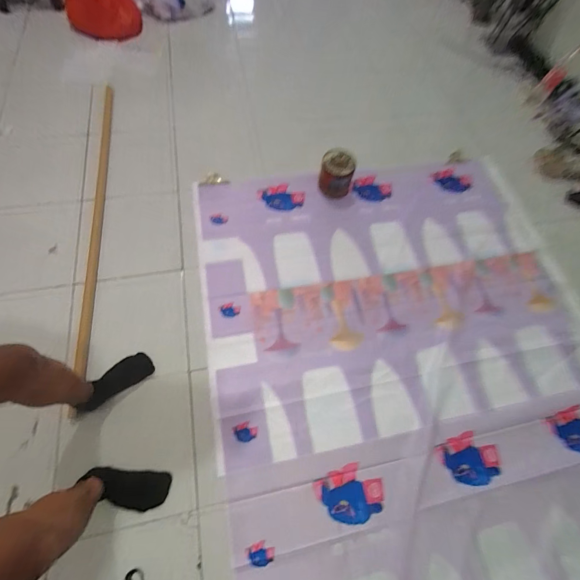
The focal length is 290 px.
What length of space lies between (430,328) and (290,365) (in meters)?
0.559

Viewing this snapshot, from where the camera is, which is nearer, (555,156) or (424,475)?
(424,475)

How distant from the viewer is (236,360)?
3.379 feet

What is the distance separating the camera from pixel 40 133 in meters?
1.404

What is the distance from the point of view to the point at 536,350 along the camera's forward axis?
1.081 metres

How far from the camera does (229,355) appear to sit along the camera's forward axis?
1.033 metres

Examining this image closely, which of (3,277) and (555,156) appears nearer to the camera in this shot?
(3,277)

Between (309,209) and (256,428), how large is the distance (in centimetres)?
91.1

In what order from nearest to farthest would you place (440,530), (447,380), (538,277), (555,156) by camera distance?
1. (440,530)
2. (447,380)
3. (538,277)
4. (555,156)

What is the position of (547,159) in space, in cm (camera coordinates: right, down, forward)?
(134.9, -68.6, 151.7)

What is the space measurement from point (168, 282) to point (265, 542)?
0.898 m

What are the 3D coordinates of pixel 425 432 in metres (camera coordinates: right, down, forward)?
(0.451, 0.473, 0.962)

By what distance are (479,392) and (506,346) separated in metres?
0.220

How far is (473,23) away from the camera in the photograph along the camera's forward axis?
1882mm

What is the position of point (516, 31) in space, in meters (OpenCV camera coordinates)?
(1.407, -1.605, 1.800)

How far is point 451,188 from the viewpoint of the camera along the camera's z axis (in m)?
1.399

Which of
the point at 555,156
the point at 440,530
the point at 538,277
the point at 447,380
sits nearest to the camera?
the point at 440,530

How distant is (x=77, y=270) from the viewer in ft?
3.695

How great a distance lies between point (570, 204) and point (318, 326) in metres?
1.417

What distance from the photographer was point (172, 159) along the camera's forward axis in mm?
1401

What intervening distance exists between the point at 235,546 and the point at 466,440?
2.575ft

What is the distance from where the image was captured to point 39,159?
1.357m

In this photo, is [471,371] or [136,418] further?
[471,371]
